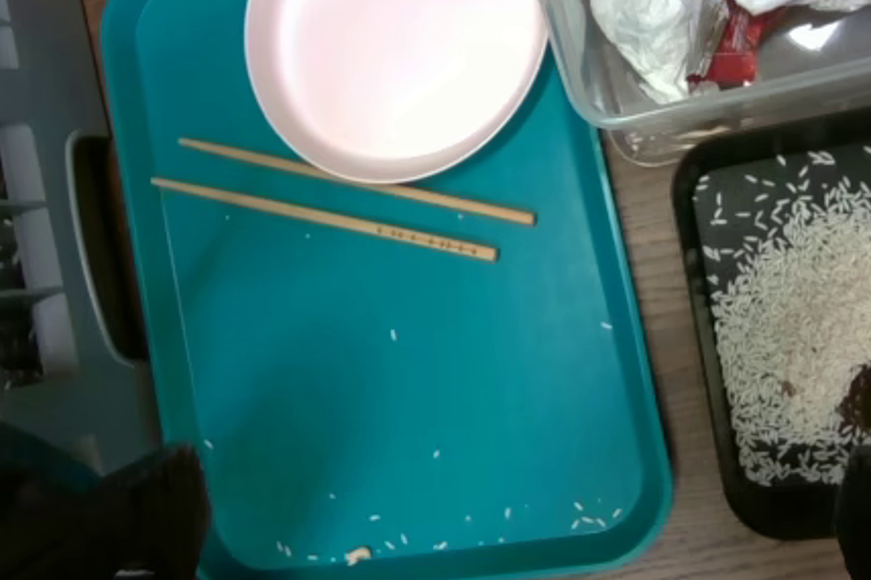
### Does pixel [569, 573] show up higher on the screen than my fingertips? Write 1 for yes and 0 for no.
0.

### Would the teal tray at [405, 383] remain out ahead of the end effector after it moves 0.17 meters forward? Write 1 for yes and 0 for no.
1

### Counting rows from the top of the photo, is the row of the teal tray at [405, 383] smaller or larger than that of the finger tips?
The row number is smaller for the teal tray at [405, 383].

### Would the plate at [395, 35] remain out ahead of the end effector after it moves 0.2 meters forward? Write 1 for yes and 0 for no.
1

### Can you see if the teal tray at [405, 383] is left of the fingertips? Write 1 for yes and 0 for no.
1

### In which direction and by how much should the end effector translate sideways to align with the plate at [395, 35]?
For the plate at [395, 35]: 76 millimeters left.

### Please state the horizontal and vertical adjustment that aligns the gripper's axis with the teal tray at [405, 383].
Shift 68 millimeters left and 166 millimeters down.

